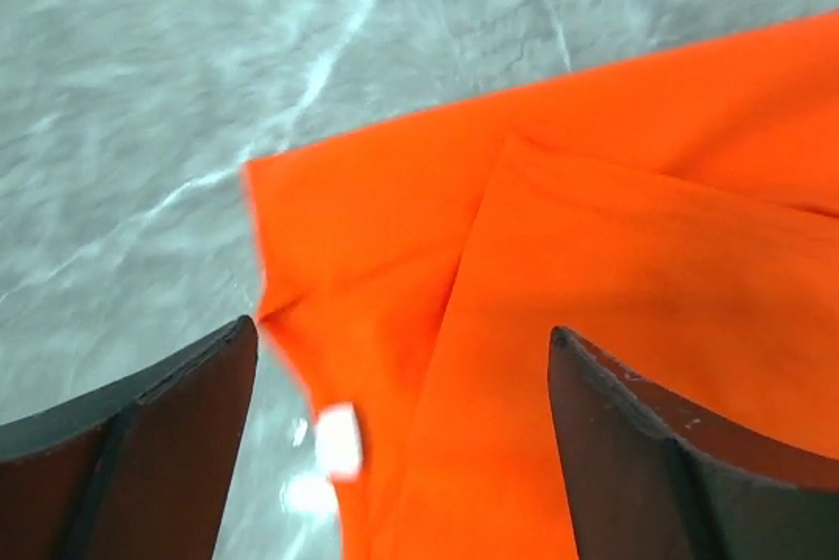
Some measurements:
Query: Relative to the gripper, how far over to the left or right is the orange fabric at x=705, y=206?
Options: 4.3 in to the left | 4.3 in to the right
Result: 4.3 in to the right
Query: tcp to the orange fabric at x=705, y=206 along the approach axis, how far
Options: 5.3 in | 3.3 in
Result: 3.3 in
